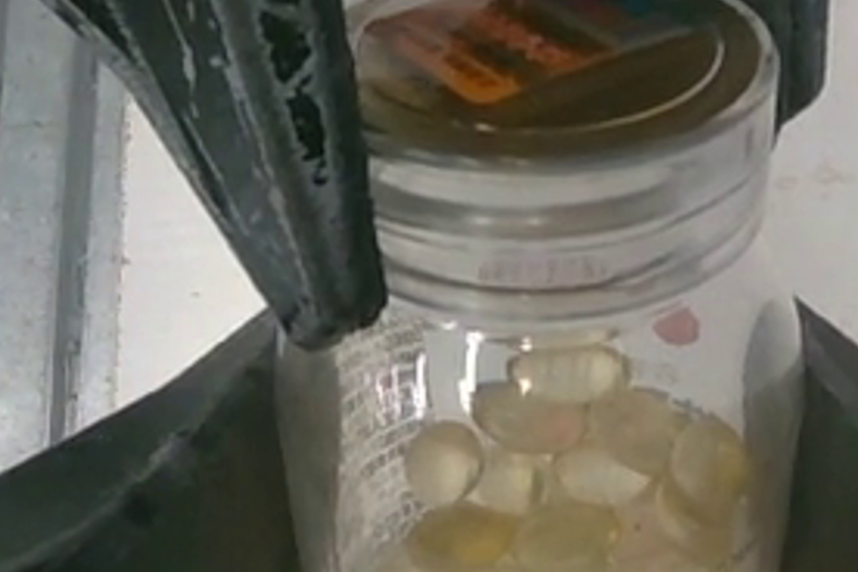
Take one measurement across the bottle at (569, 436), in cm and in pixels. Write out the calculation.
Physical size ≈ 4.8 cm
Opposite edges: (284, 436), (794, 436)
Size in pixels = 794 − 284 = 510 px
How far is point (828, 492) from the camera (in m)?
0.108
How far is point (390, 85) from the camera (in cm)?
9.6
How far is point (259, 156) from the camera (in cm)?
8.4
